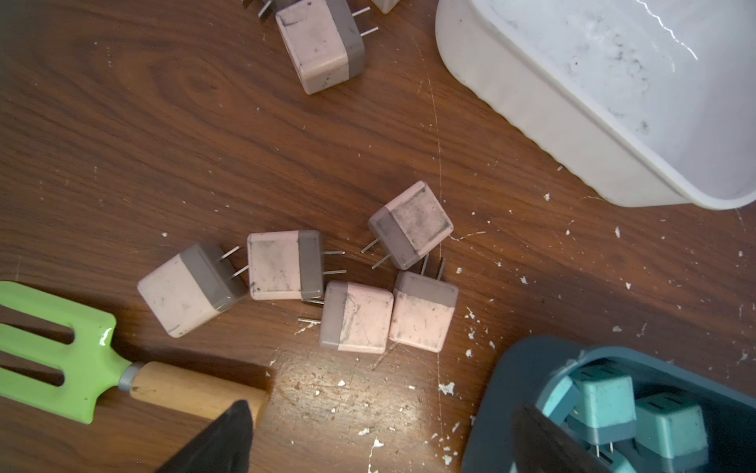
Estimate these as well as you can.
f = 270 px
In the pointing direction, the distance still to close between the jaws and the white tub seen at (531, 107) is 5.1 inches.
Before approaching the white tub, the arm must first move 3.9 inches to the right and 3.5 inches up.
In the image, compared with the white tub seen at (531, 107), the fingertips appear lower.
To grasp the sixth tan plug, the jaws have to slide left.
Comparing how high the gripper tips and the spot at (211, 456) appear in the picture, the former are higher.
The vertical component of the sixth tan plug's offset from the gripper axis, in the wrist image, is 4.7 inches up.
